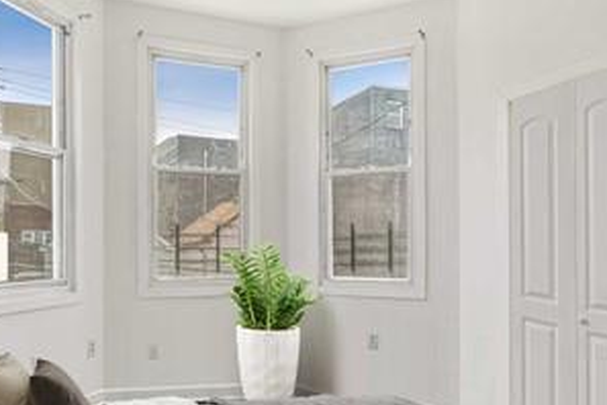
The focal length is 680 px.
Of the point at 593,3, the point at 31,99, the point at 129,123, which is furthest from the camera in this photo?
the point at 129,123

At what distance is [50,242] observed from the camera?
4.33 m

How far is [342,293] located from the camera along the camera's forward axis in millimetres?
5109

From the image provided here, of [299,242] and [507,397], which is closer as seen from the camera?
[507,397]

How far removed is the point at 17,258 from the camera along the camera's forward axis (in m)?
4.04

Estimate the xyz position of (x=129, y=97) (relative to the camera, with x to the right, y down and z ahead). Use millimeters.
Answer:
(-1247, -750, 4948)

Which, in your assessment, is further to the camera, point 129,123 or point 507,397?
point 129,123

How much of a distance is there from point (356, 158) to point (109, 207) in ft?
6.12

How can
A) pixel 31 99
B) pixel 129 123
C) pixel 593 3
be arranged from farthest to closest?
1. pixel 129 123
2. pixel 31 99
3. pixel 593 3

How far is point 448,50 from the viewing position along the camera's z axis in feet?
15.6

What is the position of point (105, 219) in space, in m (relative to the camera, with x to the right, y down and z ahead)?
(-1.40, 0.13, 4.83)

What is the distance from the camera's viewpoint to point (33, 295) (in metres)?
4.00

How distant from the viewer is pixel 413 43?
16.1 ft

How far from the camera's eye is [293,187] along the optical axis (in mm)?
5380

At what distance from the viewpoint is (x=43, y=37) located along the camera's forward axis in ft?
14.1

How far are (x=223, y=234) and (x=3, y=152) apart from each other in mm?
1833

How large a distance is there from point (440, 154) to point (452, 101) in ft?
1.22

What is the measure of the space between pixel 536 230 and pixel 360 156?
1.69m

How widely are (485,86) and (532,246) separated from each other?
1.11 metres

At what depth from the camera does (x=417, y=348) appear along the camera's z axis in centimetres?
477

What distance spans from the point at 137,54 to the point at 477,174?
2.55m

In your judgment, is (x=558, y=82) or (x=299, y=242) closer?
(x=558, y=82)

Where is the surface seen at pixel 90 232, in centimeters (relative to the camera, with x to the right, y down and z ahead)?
(-143, 21, 458)
